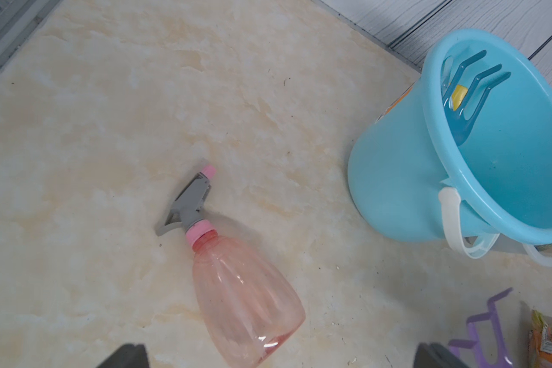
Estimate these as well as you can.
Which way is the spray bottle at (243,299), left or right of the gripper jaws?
left
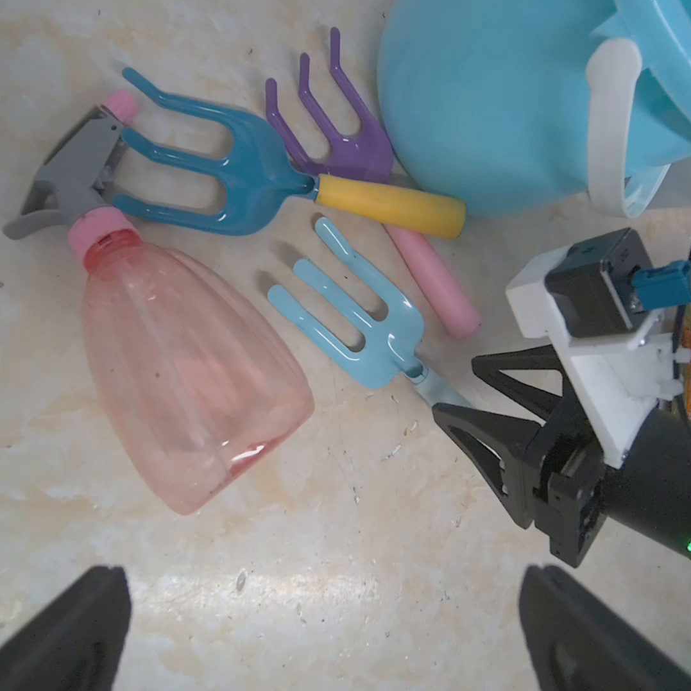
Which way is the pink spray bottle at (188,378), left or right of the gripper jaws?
left
